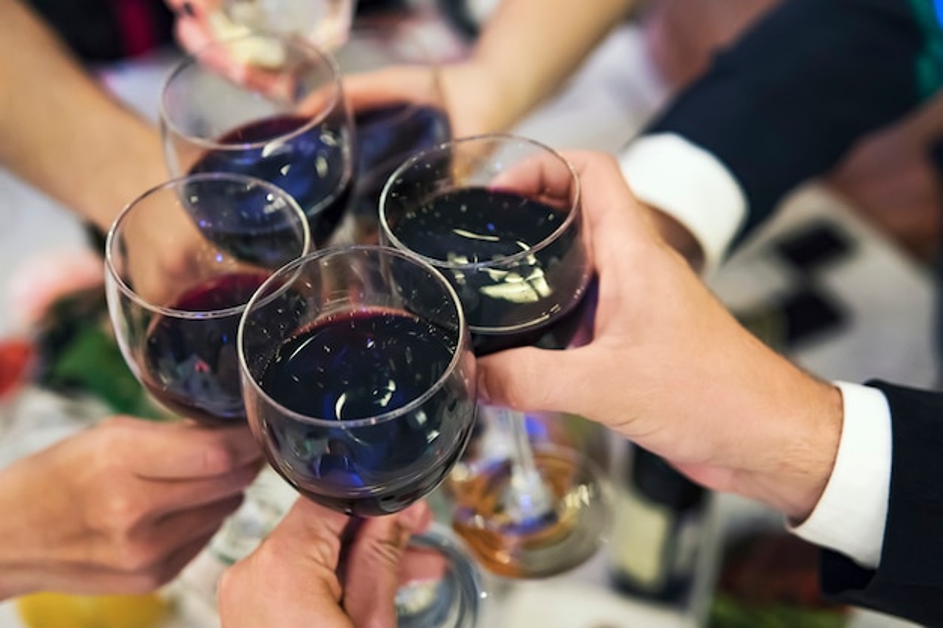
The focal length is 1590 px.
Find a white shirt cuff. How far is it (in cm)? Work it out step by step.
Position in the image: (856, 481)
Edge pixels: (844, 554), (869, 387)
Span in pixels = √((869 − 844)² + (554 − 387)²) = 169 px
True span ≈ 6.2 cm
Depth = focal length × true span / span in pixels = 1590 × 6.2 / 169 = 58.3 cm
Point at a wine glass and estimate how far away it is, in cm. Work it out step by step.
Position in the image: (509, 306)
Edge pixels: (479, 137), (546, 574)
Span in pixels = √((546 − 479)² + (574 − 137)²) = 442 px
True span ≈ 15.8 cm
Depth = focal length × true span / span in pixels = 1590 × 15.8 / 442 = 56.8 cm
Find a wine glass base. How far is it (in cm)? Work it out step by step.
Position in the image: (538, 532)
Edge pixels: (455, 532), (610, 502)
Span in pixels = √((610 − 455)² + (532 − 502)²) = 158 px
True span ≈ 6.8 cm
Depth = focal length × true span / span in pixels = 1590 × 6.8 / 158 = 68.4 cm
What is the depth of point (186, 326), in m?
0.539
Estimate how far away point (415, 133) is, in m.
0.665
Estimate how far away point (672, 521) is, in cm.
68.9
